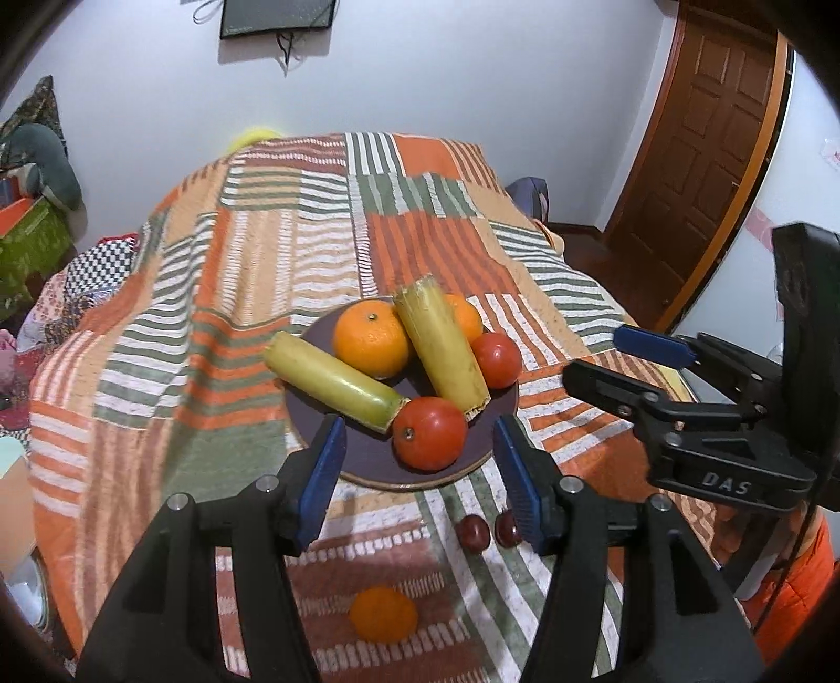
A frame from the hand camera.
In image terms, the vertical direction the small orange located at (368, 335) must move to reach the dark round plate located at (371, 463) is down.
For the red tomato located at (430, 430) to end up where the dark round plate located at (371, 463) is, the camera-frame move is 4.0 cm to the left, 3.1 cm down and 1.9 cm forward.
